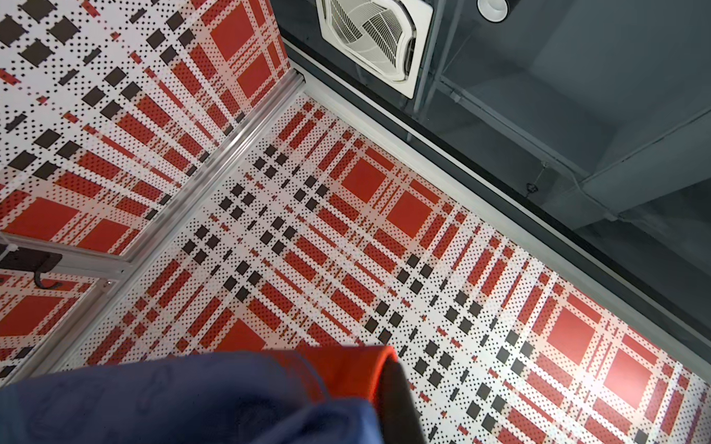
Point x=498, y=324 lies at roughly 26.6 inches from the camera.
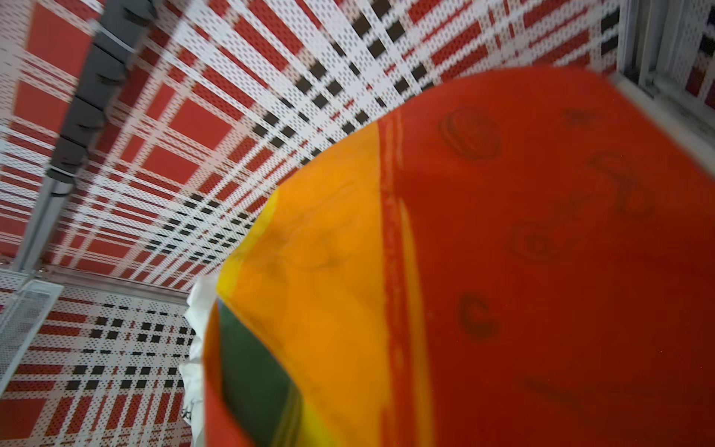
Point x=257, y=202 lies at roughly 22.3 inches from the camera.
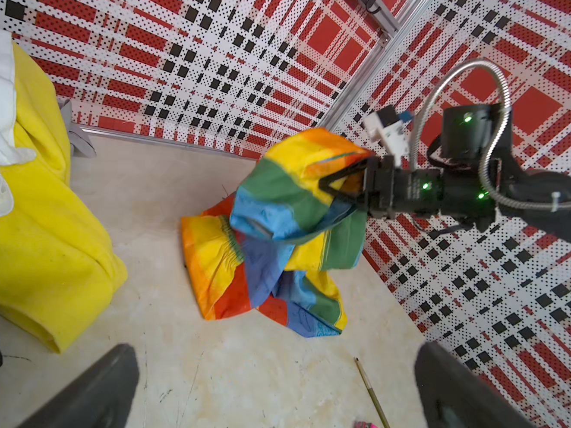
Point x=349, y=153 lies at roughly 16.4 inches from the camera.
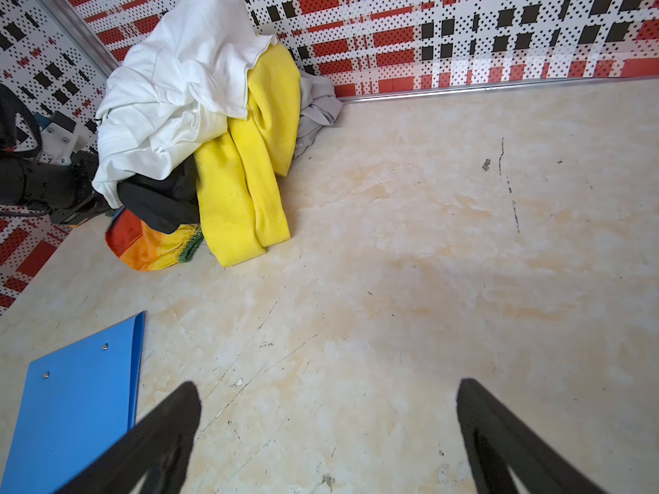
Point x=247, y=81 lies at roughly 15.1 inches from the camera.
